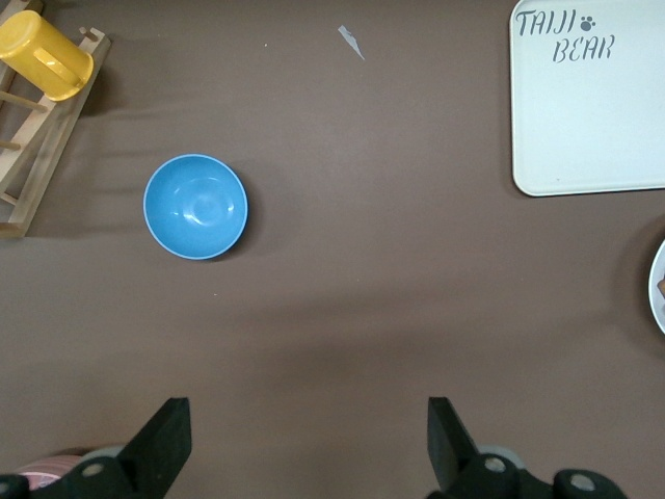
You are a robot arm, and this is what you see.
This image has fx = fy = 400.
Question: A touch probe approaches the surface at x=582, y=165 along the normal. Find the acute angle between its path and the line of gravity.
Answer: 1 degree

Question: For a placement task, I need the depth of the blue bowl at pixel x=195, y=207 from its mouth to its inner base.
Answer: 3.6 centimetres

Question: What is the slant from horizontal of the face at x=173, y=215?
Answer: 37 degrees

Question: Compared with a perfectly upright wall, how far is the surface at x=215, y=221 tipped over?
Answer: 83 degrees

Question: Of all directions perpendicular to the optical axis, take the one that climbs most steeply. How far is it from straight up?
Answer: 85 degrees

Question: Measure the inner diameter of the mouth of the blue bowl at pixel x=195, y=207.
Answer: 11.9 centimetres

